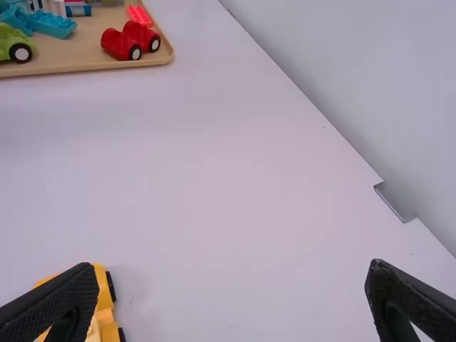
(1) How wide must the gripper open to fit around the red car @ (125, 45) in centimeters? Format: JSON
Solution: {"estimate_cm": 9.0}
(2) What distance separates the red car @ (125, 45) from the camera in centimeters? Format: JSON
Solution: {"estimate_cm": 43.7}
